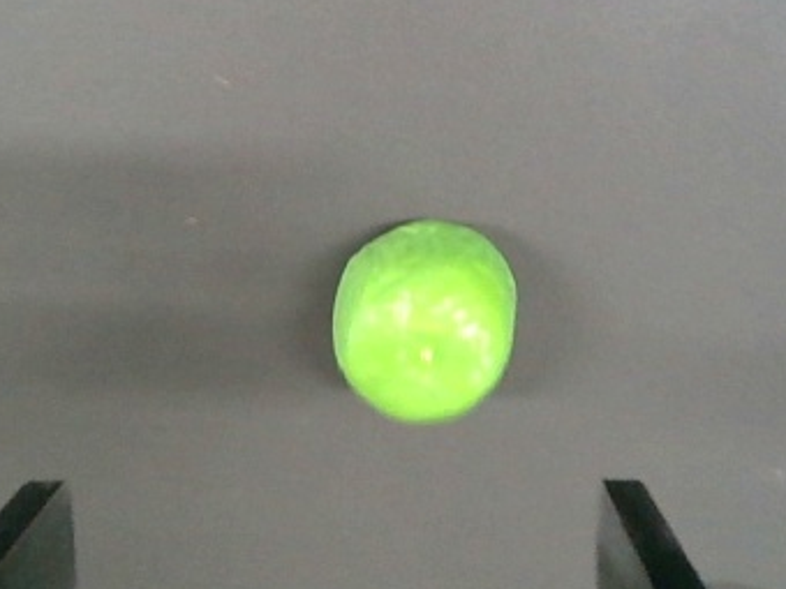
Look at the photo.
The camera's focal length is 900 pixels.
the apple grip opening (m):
0.069
